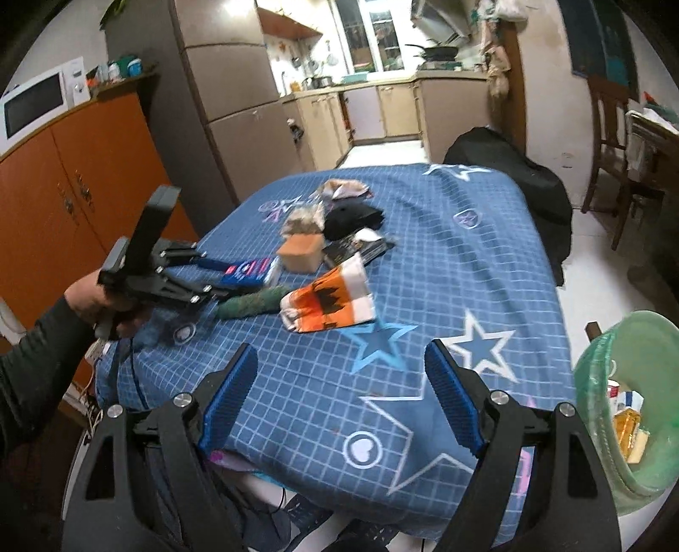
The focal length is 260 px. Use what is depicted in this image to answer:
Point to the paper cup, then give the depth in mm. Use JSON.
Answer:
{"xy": [331, 297], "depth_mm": 241}

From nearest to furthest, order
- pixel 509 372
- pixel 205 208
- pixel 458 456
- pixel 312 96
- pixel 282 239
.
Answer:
1. pixel 458 456
2. pixel 509 372
3. pixel 282 239
4. pixel 205 208
5. pixel 312 96

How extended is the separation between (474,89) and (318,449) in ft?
5.869

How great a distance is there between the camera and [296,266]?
1.003ft

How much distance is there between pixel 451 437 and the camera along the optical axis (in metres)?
0.145

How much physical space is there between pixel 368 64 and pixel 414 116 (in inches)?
42.57

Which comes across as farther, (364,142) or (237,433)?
(364,142)

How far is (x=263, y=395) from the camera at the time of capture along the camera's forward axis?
0.207 metres

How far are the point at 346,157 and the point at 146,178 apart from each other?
2225 mm

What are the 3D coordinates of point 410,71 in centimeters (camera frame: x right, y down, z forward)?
(85.8, -264.8, 241.1)

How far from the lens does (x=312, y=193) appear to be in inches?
20.07

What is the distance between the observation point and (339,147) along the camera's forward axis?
92.66 inches

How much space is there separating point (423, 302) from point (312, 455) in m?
0.166

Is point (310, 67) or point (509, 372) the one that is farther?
point (310, 67)

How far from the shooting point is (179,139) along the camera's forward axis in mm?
785

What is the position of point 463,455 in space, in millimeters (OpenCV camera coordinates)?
(82, 117, 133)

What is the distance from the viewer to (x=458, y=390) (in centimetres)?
8.0

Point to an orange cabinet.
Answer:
[63, 191]

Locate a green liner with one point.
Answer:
(627, 403)

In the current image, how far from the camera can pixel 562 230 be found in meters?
0.893
